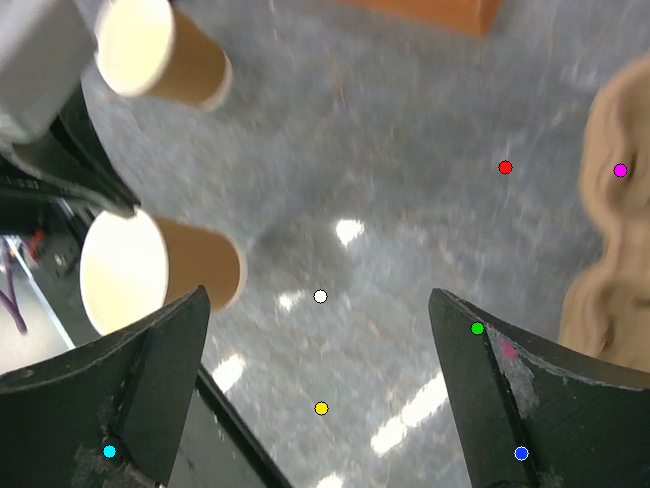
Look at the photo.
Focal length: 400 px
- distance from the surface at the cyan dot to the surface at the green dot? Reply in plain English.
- The direct distance between the surface at the cyan dot and the surface at the green dot works out to 3.6 inches.
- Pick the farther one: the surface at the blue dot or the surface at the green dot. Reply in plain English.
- Between the surface at the blue dot and the surface at the green dot, the more distant from the lens is the surface at the green dot.
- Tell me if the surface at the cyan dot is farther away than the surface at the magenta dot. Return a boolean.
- False
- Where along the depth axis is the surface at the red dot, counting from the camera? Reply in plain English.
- The distance from the camera to the surface at the red dot is 11.4 inches.
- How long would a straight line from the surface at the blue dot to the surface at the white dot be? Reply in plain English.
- A string stretched from the surface at the blue dot to the surface at the white dot would measure 10.8 inches.
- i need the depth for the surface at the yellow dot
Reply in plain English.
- Seen from the camera, the surface at the yellow dot lies at a depth of 13.9 inches.
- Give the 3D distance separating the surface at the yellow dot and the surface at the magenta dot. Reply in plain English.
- From the surface at the yellow dot to the surface at the magenta dot it is 11.3 inches.
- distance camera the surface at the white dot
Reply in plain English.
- The surface at the white dot lies at roughly 13.9 inches from the camera.
